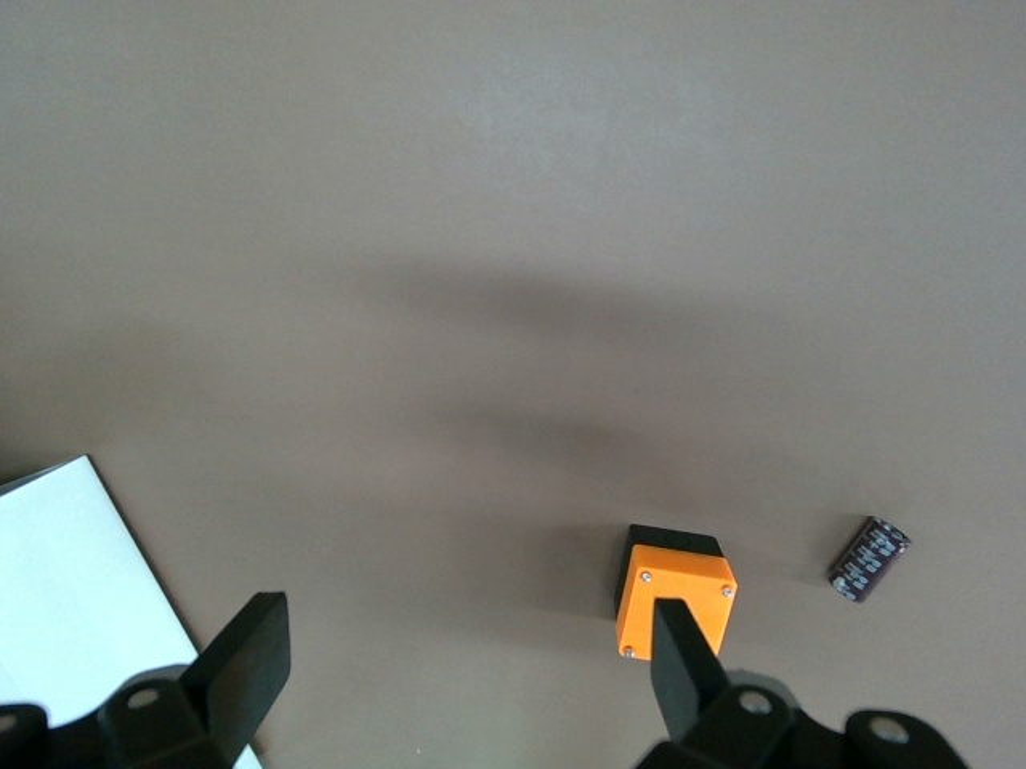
Query: what is distance of the small dark cylinder to the camera
(in meters) Leave out the unit.
Result: 0.464
Query: The small dark cylinder length? (in meters) Leave out the unit.
Result: 0.065
